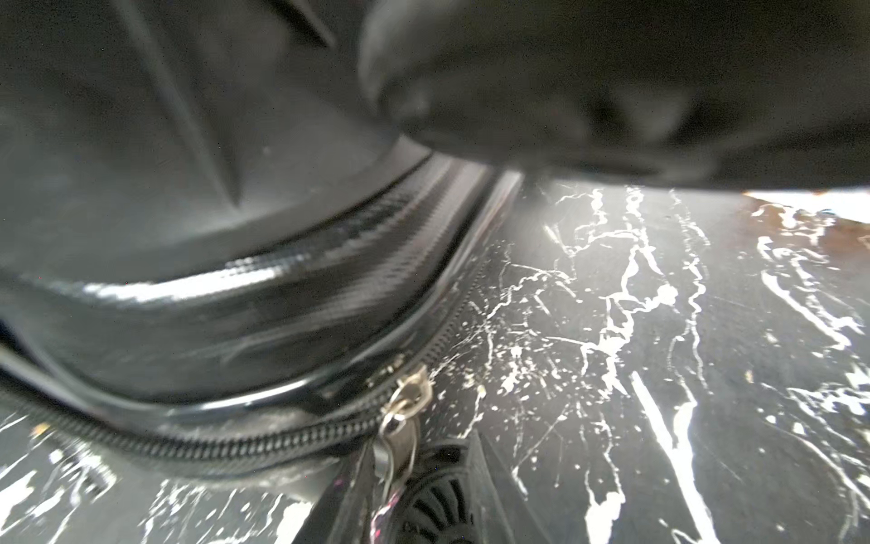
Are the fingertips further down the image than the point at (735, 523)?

No.

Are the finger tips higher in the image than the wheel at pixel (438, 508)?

Yes.

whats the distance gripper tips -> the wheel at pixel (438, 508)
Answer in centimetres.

Looks like 3.3 centimetres.

